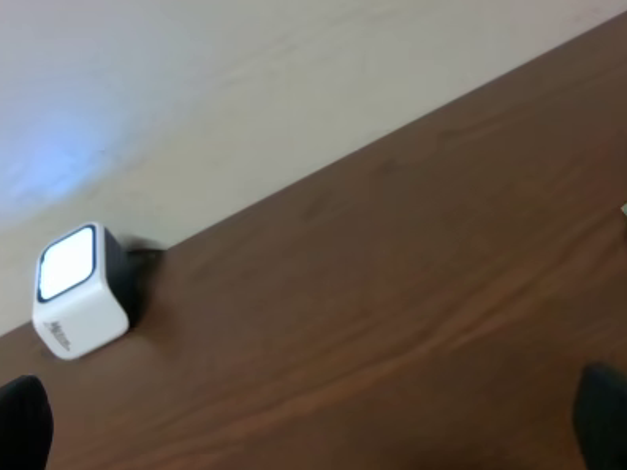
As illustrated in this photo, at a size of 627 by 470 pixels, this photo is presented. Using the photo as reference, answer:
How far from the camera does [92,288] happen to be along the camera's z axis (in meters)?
0.484

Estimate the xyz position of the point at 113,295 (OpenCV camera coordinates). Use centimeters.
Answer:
(-19.3, 5.8, 49.1)

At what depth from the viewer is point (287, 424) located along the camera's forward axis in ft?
1.077

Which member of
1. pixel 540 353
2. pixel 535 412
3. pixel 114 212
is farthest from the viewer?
pixel 114 212

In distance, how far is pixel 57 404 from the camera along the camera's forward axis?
0.469m

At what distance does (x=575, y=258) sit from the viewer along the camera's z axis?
1.088 feet

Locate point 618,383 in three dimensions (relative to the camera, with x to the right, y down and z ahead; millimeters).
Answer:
(50, 24, 85)

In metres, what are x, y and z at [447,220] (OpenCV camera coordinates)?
(0.110, -0.012, 0.428)

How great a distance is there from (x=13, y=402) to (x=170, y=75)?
0.518 m

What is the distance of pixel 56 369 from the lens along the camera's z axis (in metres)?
0.521

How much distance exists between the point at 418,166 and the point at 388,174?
3.3cm

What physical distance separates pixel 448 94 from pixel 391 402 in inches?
16.44

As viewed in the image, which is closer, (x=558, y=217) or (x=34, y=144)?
(x=558, y=217)

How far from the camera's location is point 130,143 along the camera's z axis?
57.5 cm

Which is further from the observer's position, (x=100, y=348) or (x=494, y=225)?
(x=100, y=348)

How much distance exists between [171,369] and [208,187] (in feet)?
0.813

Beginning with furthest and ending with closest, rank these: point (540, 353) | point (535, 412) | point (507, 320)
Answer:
point (507, 320), point (540, 353), point (535, 412)

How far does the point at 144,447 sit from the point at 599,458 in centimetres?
35.0

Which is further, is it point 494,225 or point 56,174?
point 56,174

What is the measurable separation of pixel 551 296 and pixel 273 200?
1.196 ft

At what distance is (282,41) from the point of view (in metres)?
0.553

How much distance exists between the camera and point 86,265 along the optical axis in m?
0.509

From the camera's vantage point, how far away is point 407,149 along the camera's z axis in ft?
1.853
